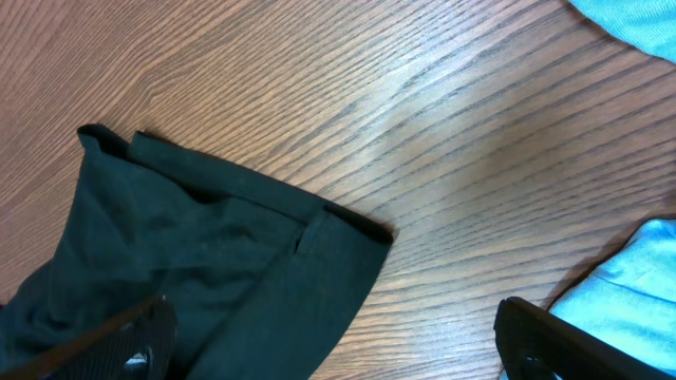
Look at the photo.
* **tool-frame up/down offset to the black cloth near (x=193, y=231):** 8.4 cm down
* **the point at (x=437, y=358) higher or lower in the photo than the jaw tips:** lower
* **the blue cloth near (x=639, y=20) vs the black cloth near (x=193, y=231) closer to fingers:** the blue cloth
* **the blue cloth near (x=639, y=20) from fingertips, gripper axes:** 14.0 cm right / 7.7 cm up / 10.5 cm forward
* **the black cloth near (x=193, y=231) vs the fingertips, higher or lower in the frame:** higher
